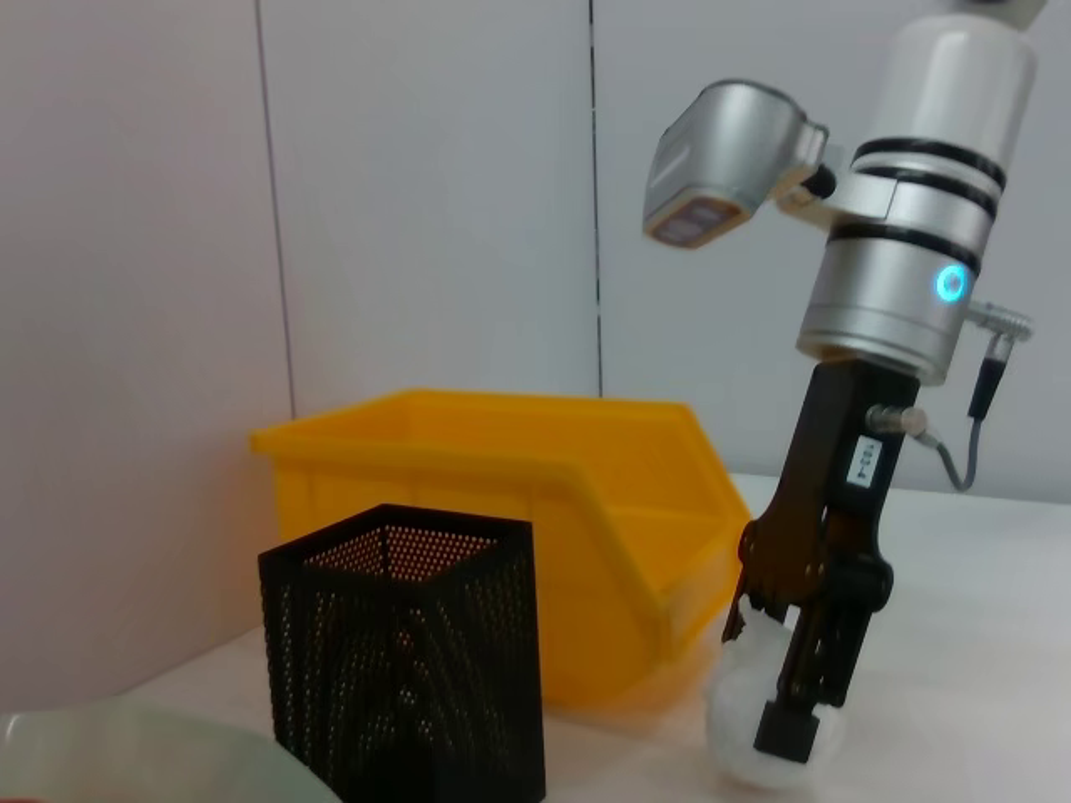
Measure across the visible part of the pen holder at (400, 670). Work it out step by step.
True size ~ 9.5 cm
Edges: (269, 662), (538, 650)
Size in the image = sqrt((538 - 269)**2 + (662 - 650)**2) = 269 px
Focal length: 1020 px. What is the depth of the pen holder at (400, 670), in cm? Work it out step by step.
Distance = focal length * true size / size in the image = 1020 * 9.5 / 269 = 36.0 cm
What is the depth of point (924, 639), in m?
0.524
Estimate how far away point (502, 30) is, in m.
0.764
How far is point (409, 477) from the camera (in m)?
0.472
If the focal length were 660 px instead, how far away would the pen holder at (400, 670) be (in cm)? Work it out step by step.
Distance = focal length * true size / size in the image = 660 * 9.5 / 269 = 23.3 cm
